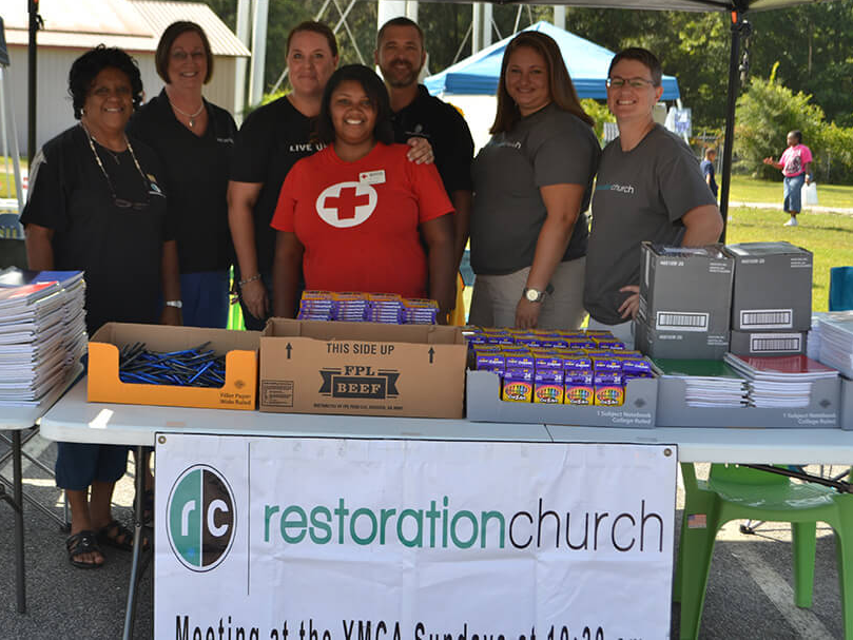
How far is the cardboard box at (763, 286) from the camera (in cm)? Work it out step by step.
Opposite edges: (768, 241), (768, 332)
True span ≈ 24.1 cm
Span in the image = 332 − 241 = 91 px
Focal length ≈ 960 px
Distance from the camera = focal length × true span ÷ span in the image = 960 × 24.1 ÷ 91 = 254.2 cm
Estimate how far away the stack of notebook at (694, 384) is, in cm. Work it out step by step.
Opposite edges: (658, 380), (746, 382)
True span ≈ 22.0 cm
Span in the image = √((746 − 658)² + (382 − 380)²) = 88 px
Distance from the camera = focal length × true span ÷ span in the image = 960 × 22.0 ÷ 88 = 240.0 cm
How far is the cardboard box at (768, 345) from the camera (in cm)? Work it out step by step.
Opposite edges: (729, 343), (807, 344)
True span ≈ 20.9 cm
Span in the image = √((807 − 729)² + (344 − 343)²) = 78 px
Distance from the camera = focal length × true span ÷ span in the image = 960 × 20.9 ÷ 78 = 257.2 cm
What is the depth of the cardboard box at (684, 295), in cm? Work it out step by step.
Opposite edges: (683, 247), (683, 359)
True span ≈ 30.0 cm
Span in the image = 359 − 247 = 112 px
Distance from the camera = focal length × true span ÷ span in the image = 960 × 30.0 ÷ 112 = 257.1 cm
